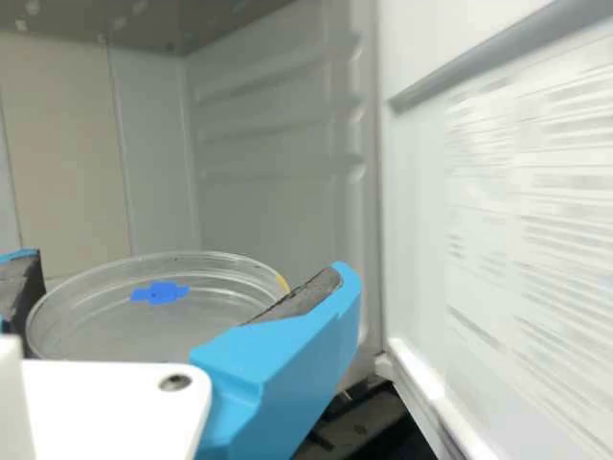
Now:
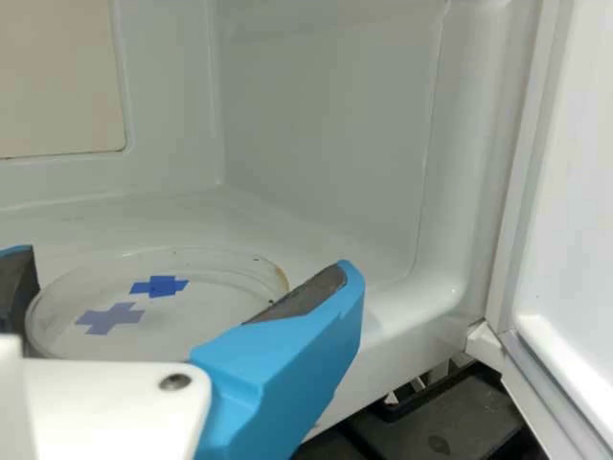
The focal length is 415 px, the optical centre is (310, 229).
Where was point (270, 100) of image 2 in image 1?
[237, 219]
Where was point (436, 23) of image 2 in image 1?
[330, 181]
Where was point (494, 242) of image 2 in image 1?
[379, 301]
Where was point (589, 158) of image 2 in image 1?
[400, 253]
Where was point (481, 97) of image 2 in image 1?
[357, 221]
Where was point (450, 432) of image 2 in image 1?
[366, 421]
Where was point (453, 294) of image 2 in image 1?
[362, 336]
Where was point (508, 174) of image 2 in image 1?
[378, 261]
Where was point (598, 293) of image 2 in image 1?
[413, 319]
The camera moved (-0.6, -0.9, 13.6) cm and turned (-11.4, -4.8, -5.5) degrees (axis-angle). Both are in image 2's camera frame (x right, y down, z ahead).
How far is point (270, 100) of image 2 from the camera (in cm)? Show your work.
In image 1: (237, 219)
Lens distortion: small
With the camera's turn undone = (237, 219) rotated by (11.4, 4.8, 5.5) degrees = (276, 130)
Parallax in y = 130 - 100 = 30 px
Pixels from centre = 130 - 229 = -99 px
Depth = (focal length * move down - pixels from centre * move ahead) / parallax = (415 * (-0.9) - (-99) * 13.6) / 30 = (-373.5 - (-1346.4)) / 30 = 972.9 / 30 = 32.4 cm
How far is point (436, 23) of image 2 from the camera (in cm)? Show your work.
In image 1: (330, 181)
Lens distortion: small
With the camera's turn undone = (330, 181) rotated by (11.4, 4.8, 5.5) degrees = (376, 98)
Parallax in y = 98 - 23 = 75 px
Pixels from centre = 98 - 229 = -131 px
Depth = (focal length * move down - pixels from centre * move ahead) / parallax = (415 * (-0.9) - (-131) * 13.6) / 75 = (-373.5 - (-1781.6)) / 75 = 1408.1 / 75 = 18.8 cm
